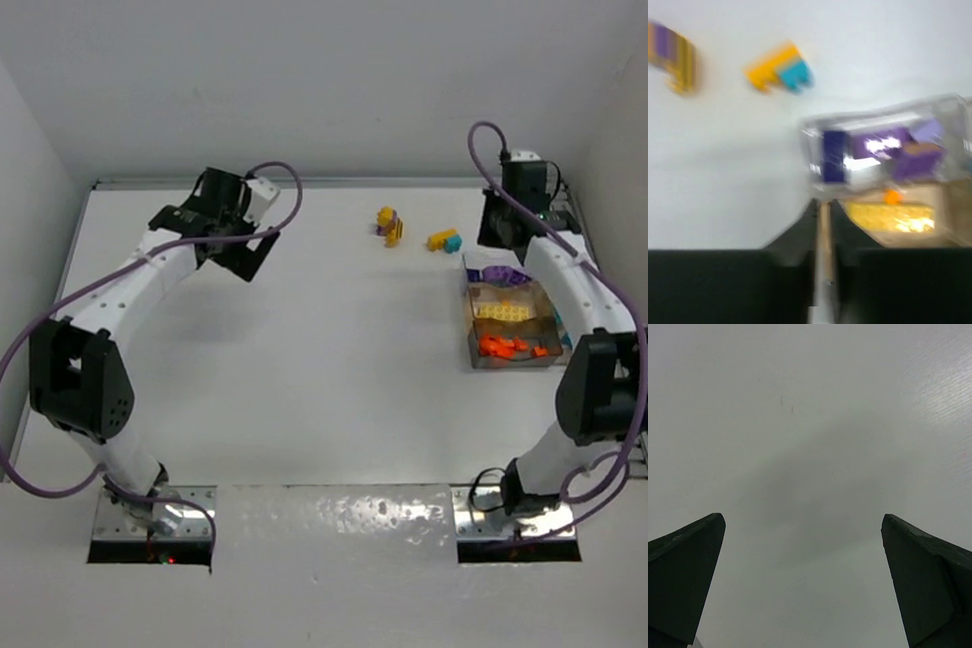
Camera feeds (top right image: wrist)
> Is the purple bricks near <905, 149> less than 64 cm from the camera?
Yes.
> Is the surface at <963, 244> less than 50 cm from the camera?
Yes.
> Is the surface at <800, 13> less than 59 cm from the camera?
Yes.
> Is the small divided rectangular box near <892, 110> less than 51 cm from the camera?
Yes.
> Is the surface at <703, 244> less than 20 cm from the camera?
No.
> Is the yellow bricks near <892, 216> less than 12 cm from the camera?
No.
